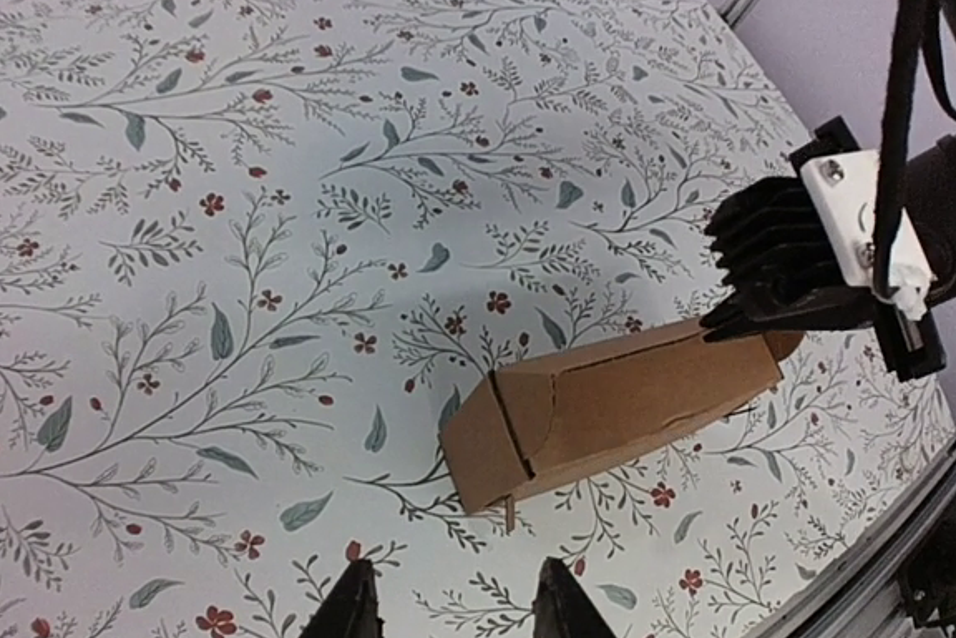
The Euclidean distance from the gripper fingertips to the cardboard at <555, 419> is 133 millimeters.
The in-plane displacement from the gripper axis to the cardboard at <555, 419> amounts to 39 millimeters to the right and 51 millimeters down.
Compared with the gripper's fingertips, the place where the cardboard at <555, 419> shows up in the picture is higher.
